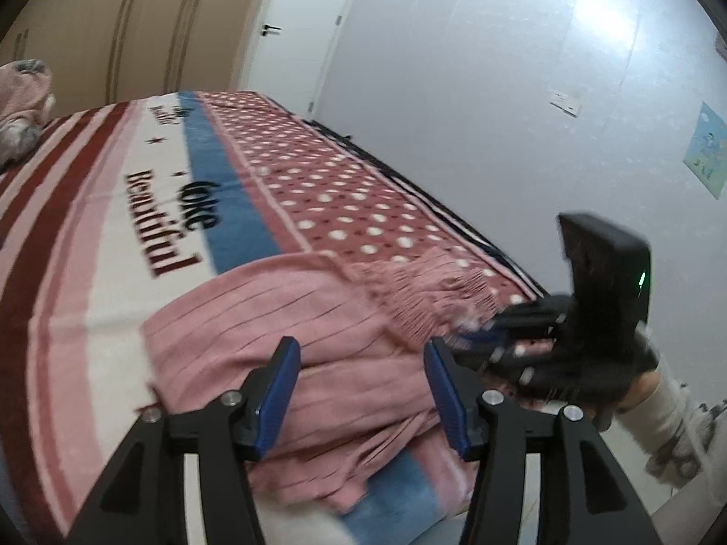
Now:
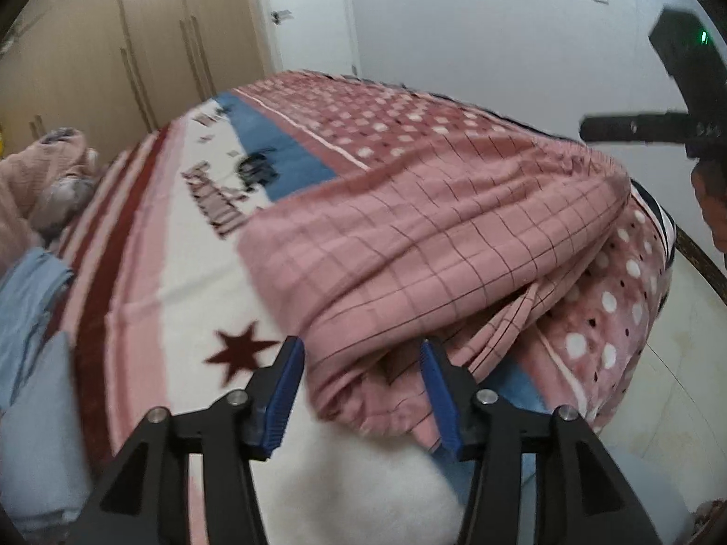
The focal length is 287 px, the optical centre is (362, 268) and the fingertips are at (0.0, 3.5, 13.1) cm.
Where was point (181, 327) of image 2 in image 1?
[108, 363]
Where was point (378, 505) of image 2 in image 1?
out of view
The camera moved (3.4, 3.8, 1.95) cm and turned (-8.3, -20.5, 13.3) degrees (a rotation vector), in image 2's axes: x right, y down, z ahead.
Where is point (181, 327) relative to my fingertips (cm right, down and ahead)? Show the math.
In image 1: (108, 363)
Lens distortion: too large to triangulate
Depth ≈ 19.6 cm
Right of the camera ≈ -14.7 cm
Down from the camera ≈ 4.8 cm
From the fingertips = (right, down, depth) - fingertips = (-14.7, 4.8, 19.6) - (0.0, 3.5, 13.1) = (-14.7, 1.3, 6.5) cm
Is that point where the fingertips would close? no
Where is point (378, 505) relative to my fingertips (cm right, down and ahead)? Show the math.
In image 1: out of view, so can't triangulate
Depth ≈ 11.2 cm
Right of the camera ≈ 0.9 cm
Down from the camera ≈ 12.4 cm
From the fingertips = (right, down, depth) - fingertips = (0.9, 12.4, 11.2) - (0.0, 3.5, 13.1) = (0.9, 8.9, -1.9) cm
Is that point where the fingertips would close? no
